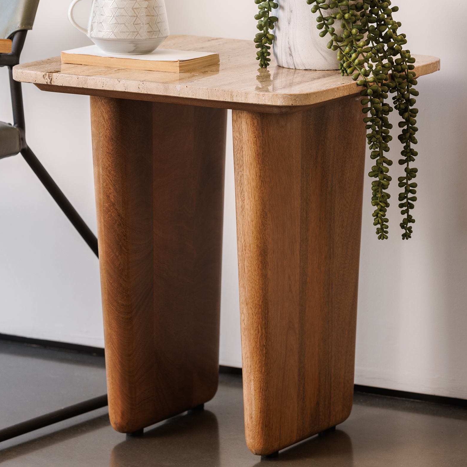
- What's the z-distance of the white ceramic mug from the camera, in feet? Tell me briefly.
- Around 4.7 feet.
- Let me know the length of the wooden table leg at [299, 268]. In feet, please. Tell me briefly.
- 1.4 feet, roughly.
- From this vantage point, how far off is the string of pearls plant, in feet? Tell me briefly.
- 4.6 feet from the camera.
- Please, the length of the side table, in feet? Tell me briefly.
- Around 1.8 feet, longest side.
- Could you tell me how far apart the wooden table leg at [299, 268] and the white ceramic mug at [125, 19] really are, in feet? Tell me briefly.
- Roughly 1.3 feet in a straight line.
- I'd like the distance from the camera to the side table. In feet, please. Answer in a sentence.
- Its depth is about 5.4 feet.
